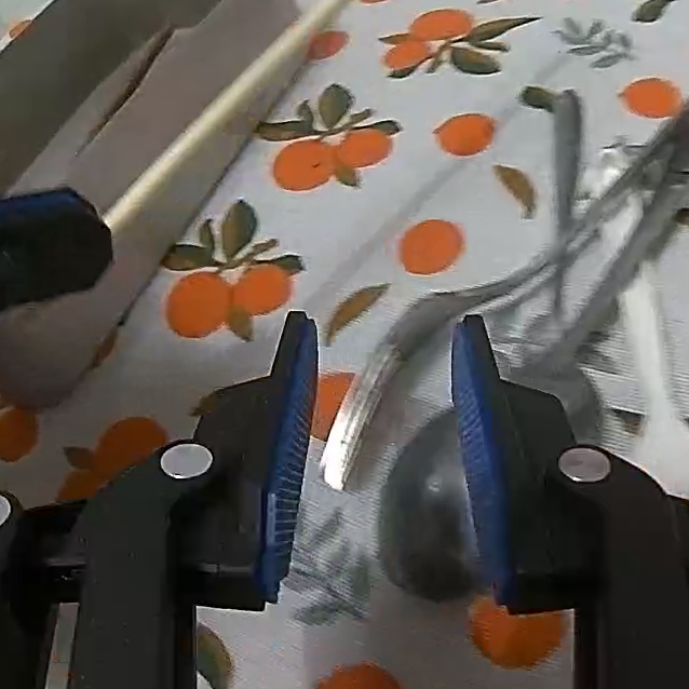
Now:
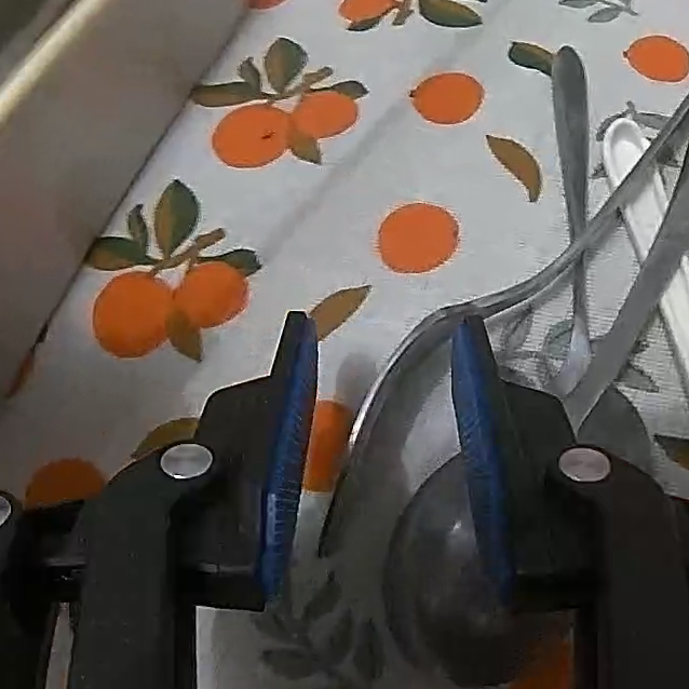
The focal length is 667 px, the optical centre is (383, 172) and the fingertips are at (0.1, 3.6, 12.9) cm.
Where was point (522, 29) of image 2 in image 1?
[534, 75]
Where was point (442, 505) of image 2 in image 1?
[426, 460]
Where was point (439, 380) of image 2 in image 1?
[435, 362]
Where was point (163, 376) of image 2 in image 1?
[219, 352]
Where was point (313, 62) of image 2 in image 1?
[358, 104]
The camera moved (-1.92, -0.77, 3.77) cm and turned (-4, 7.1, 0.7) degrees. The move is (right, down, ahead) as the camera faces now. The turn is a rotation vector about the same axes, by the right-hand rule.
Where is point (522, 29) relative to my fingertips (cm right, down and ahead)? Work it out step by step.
In image 1: (534, 75)
Lens distortion: small
With the camera's turn undone = (534, 75) rotated by (4, -7.1, -0.7) degrees = (449, 28)
Disparity in x = 449 - 522 = -73 px
Pixels from centre = 449 - 383 = 66 px
Depth = (focal length * move right - pixels from centre * move ahead) / disparity = (667 * (-1.92) - 66 * 3.77) / (-73) = (-1280.64 - 248.82) / (-73) = -1529.46 / (-73) = 21.0 cm
Right of the camera ≈ 4.5 cm
Down from the camera ≈ -4.7 cm
From the fingertips = (right, down, depth) - fingertips = (4.5, -4.7, 21.0) - (0.1, 3.6, 12.9) = (4.4, -8.3, 8.1) cm
Would closing now pinch that exact spot? no
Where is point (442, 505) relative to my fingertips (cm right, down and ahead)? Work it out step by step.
In image 1: (426, 460)
Lens distortion: too large to triangulate
Depth by eye ≈ 11.2 cm
Right of the camera ≈ 1.1 cm
Down from the camera ≈ 6.2 cm
From the fingertips = (right, down, depth) - fingertips = (1.1, 6.2, 11.2) - (0.1, 3.6, 12.9) = (1.0, 2.6, -1.7) cm
Would closing now pinch that exact spot? no
